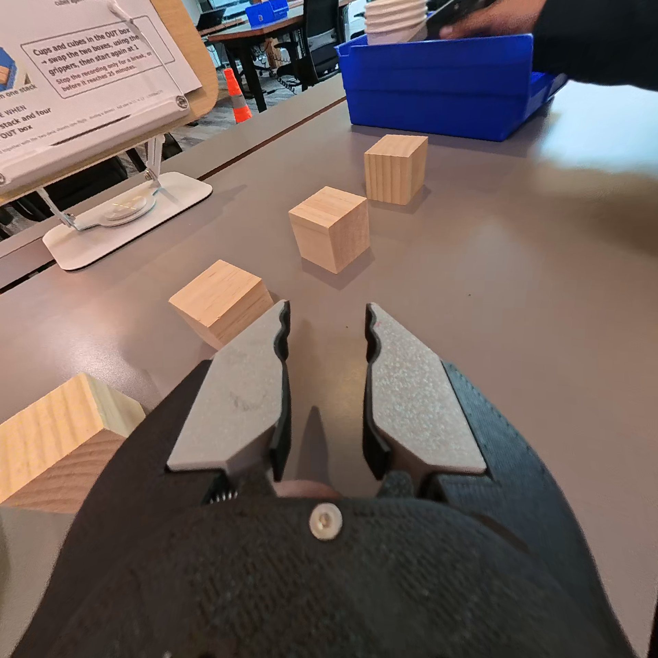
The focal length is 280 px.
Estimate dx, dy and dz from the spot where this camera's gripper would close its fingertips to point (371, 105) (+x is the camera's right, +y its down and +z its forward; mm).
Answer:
(70, -348, 295)

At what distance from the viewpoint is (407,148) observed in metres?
0.286

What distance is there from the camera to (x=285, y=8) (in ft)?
7.281

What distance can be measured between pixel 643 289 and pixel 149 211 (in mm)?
550

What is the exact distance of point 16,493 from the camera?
13.1 centimetres

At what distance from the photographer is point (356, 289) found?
24.6 cm

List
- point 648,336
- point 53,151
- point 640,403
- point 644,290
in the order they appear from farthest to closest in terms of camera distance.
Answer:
point 53,151
point 644,290
point 648,336
point 640,403

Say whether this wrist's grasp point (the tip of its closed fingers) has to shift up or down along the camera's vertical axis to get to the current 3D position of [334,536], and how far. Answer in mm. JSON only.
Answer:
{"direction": "down", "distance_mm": 51}

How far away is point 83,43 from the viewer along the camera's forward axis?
26.6 cm

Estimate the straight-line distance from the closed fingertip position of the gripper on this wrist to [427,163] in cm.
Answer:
32.5

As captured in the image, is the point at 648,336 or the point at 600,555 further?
the point at 648,336

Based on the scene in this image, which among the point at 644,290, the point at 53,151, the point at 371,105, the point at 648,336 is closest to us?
the point at 648,336

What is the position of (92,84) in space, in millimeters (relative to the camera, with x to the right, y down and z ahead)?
(-235, -242, 274)

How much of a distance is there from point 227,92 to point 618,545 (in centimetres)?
616.9

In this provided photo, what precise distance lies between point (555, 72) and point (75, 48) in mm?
516

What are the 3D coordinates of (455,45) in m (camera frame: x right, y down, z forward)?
(0.148, -0.333, 0.324)

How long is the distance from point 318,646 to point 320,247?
0.243 meters

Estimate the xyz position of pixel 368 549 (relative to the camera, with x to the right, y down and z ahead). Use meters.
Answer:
(0.007, 0.037, 0.046)

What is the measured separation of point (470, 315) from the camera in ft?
0.687

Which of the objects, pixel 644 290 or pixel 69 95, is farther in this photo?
pixel 69 95

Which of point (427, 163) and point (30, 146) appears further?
point (427, 163)

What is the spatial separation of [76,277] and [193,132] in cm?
410.9

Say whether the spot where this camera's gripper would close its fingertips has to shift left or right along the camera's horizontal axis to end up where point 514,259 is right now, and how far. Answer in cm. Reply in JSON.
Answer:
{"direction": "right", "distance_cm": 15.9}

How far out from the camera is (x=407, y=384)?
84 millimetres

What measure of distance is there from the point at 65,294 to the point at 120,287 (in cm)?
7.0

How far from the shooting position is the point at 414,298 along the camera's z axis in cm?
22.8

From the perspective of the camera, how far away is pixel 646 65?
265mm
